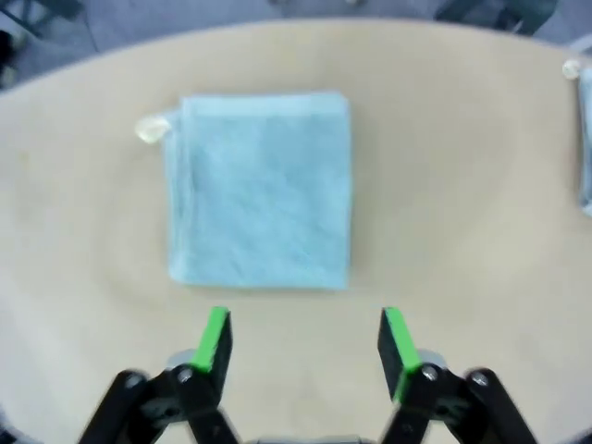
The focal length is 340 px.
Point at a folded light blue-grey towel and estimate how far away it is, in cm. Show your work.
Position in the image: (263, 191)
Edges: (256, 96), (260, 287)
Span in the image = sqrt((260 - 256)^2 + (287 - 96)^2) = 191 px
Actual span: about 17.8 cm
Depth = focal length * actual span / span in the image = 340 * 17.8 / 191 = 31.7 cm
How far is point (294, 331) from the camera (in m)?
0.33
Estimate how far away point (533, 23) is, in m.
0.75
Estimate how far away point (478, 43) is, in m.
0.28
